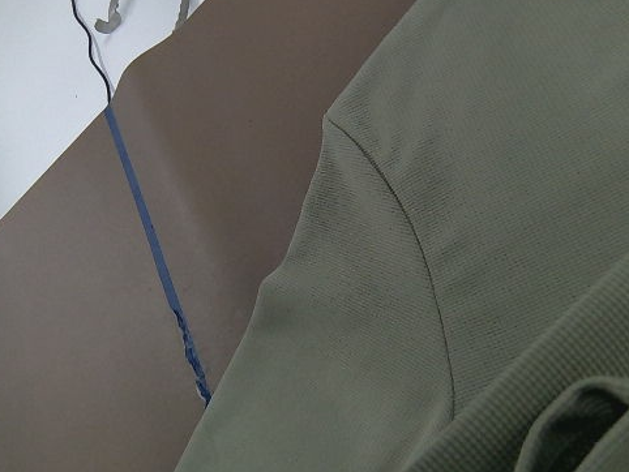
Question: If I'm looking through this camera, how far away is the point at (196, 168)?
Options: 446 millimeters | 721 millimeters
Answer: 446 millimeters

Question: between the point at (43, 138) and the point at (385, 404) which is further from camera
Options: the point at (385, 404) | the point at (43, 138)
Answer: the point at (43, 138)

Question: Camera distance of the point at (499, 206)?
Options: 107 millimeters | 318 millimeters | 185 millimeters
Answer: 318 millimeters

